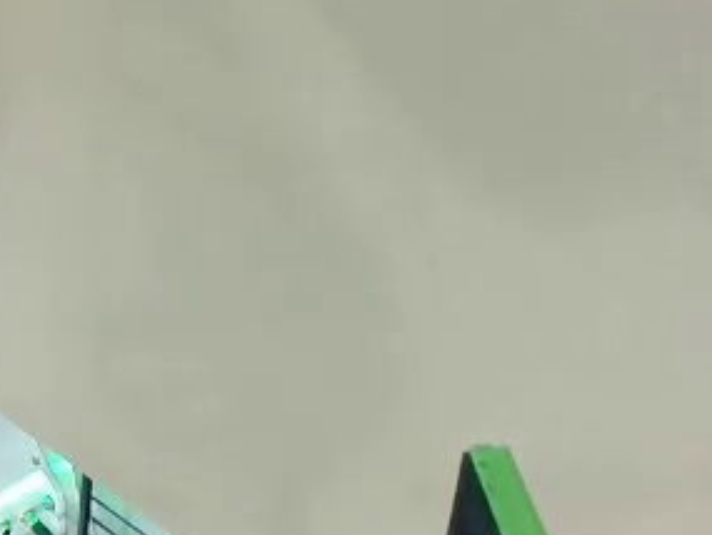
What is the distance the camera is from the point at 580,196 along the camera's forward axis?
0.261 meters

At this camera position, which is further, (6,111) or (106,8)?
(6,111)

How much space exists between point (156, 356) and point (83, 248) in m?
0.071

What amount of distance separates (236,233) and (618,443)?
177 millimetres

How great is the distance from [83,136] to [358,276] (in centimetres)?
17.5

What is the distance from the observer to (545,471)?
297mm

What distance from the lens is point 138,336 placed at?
0.440 metres

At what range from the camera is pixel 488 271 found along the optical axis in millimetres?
291

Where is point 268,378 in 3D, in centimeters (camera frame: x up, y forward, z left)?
(-4.8, 38.0, 3.7)

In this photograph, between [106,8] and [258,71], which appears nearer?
[258,71]

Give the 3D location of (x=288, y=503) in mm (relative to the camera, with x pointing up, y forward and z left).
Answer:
(-108, 398, 29)

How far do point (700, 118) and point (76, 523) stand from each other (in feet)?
2.515

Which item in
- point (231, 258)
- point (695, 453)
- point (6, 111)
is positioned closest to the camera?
point (695, 453)

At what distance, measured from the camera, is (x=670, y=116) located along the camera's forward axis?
235mm

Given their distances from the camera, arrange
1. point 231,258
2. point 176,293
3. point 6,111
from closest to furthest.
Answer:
point 231,258 < point 176,293 < point 6,111

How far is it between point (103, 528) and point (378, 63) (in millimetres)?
677

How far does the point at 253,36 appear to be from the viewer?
1.073 feet

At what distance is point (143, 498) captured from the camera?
48.6 cm

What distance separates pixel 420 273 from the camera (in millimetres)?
309

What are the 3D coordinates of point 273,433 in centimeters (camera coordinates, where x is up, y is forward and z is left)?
(-7.3, 39.0, 3.5)

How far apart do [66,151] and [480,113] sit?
0.247 m

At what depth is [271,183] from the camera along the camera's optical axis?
345mm

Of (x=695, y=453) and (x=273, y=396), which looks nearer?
(x=695, y=453)
